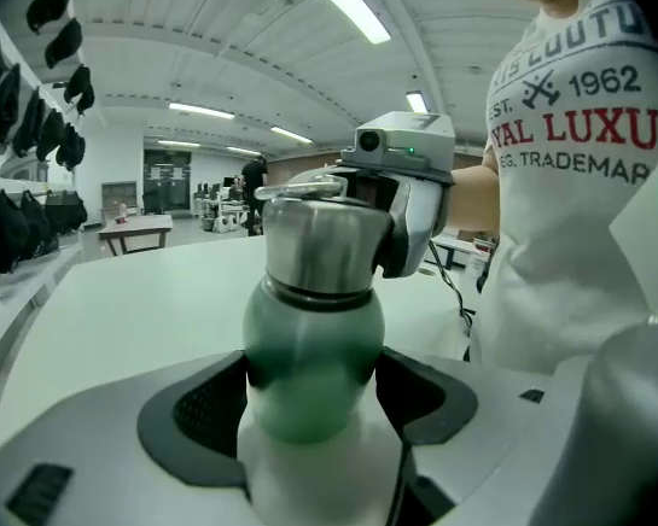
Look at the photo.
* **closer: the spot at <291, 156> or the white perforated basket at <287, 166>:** Not in view
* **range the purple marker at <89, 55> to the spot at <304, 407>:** Purple marker not visible
* **camera range to the spot at <440, 395>:** 0.059 m
* **depth of the green bottle at <310, 361>:** 0.076 m
